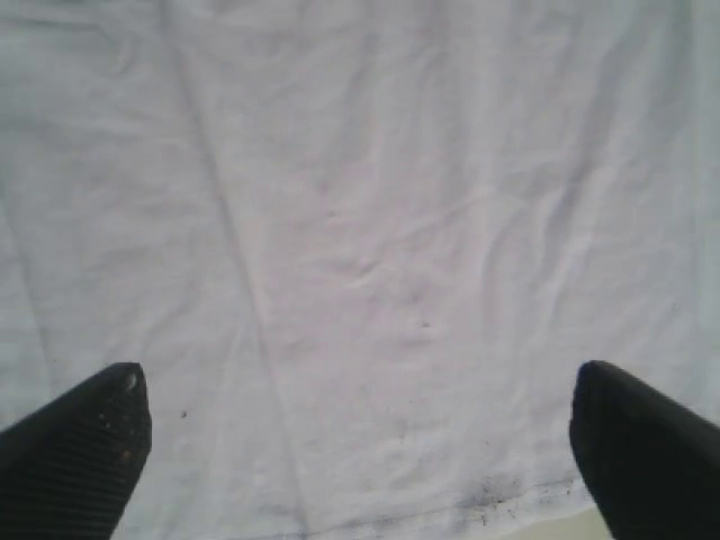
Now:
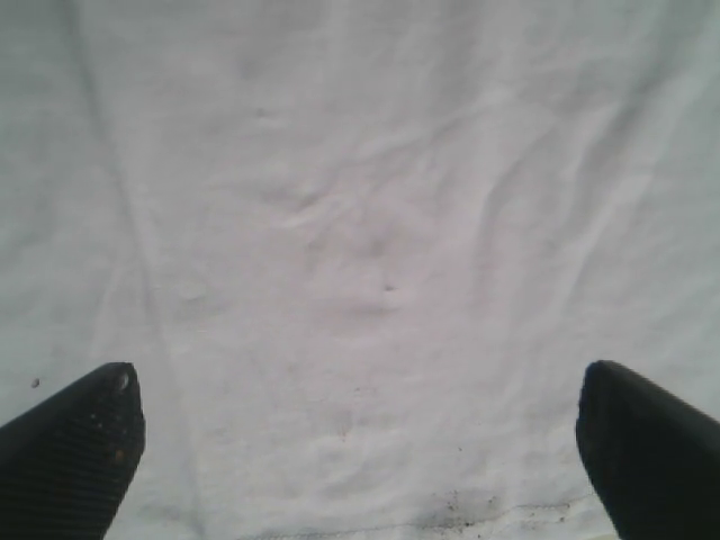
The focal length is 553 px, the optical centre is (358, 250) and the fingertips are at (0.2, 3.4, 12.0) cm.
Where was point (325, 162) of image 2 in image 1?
[376, 242]
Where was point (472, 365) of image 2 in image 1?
[489, 377]
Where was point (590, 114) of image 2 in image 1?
[545, 197]
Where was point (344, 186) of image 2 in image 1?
[390, 257]
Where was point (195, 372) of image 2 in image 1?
[294, 398]
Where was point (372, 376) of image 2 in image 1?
[420, 391]
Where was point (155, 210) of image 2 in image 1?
[266, 283]
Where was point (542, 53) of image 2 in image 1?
[510, 160]
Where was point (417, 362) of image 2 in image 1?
[451, 377]
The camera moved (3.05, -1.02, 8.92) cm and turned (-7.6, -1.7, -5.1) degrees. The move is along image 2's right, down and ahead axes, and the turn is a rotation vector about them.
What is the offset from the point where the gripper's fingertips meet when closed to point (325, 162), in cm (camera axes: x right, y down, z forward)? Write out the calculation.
In image 1: (376, 242)
Lens distortion: small
With the camera's turn undone = (376, 242) rotated by (7.6, 1.7, 5.1) degrees = (397, 170)
Disparity in x = 397 - 325 = 72 px
Pixels from centre = 397 - 358 = 39 px
Depth = (focal length · move right - pixels from centre · move ahead) / disparity = (553 · 3.05 - 39 · 8.92) / 72 = (1686.65 - 347.88) / 72 = 1338.77 / 72 = 18.6 cm
Right of the camera = (x - centre x) · depth / focal length = (325 - 358) · 18.6 / 553 = -1.1 cm
Down from the camera = (y - centre y) · depth / focal length = (162 - 250) · 18.6 / 553 = -3.0 cm
Offset = (right, down, depth) - fingertips = (-1.1, -3.0, 18.6) - (0.2, 3.4, 12.0) = (-1.3, -6.4, 6.6) cm
Between the fingers? no
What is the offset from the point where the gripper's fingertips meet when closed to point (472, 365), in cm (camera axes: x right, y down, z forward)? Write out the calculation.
In image 1: (489, 377)
Lens distortion: small
With the camera's turn undone = (489, 377) rotated by (7.6, 1.7, 5.1) degrees = (495, 314)
Disparity in y = 314 - 365 = -51 px
Pixels from centre = 314 - 250 = 64 px
Depth = (focal length · move down - pixels from centre · move ahead) / disparity = (553 · (-1.02) - 64 · 8.92) / (-51) = (-564.06 - 570.88) / (-51) = -1134.94 / (-51) = 22.3 cm
Right of the camera = (x - centre x) · depth / focal length = (472 - 358) · 22.3 / 553 = 4.6 cm
Down from the camera = (y - centre y) · depth / focal length = (365 - 250) · 22.3 / 553 = 4.6 cm
Offset = (right, down, depth) - fingertips = (4.6, 4.6, 22.3) - (0.2, 3.4, 12.0) = (4.4, 1.2, 10.3) cm
Between the fingers? no
